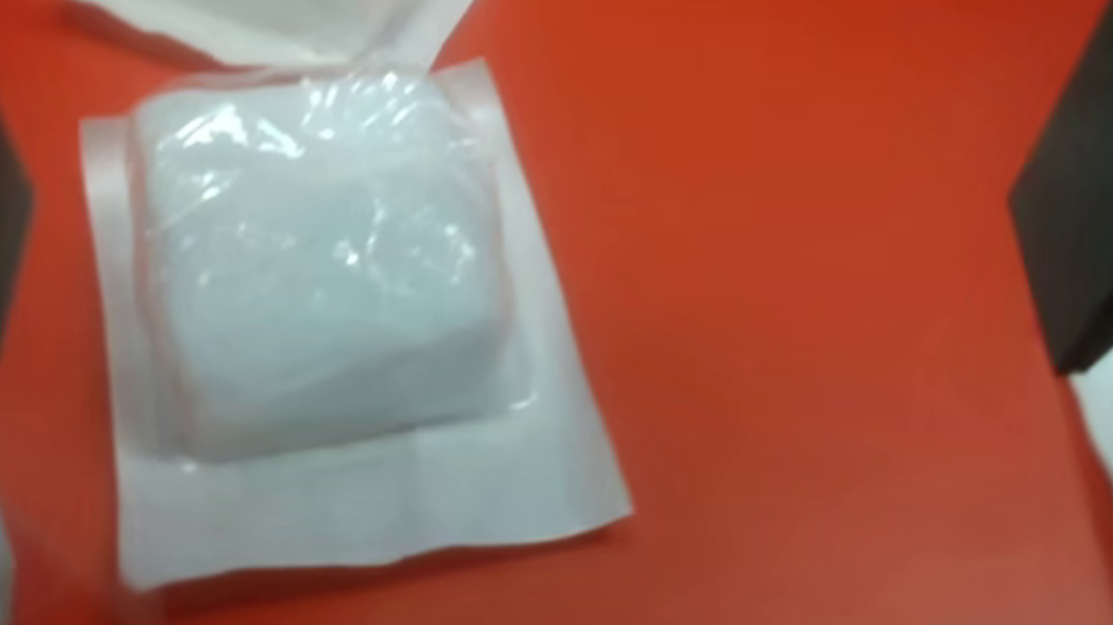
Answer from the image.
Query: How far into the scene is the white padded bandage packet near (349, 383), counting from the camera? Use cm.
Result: 17.7
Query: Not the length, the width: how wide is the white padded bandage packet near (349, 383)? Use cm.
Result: 6.9
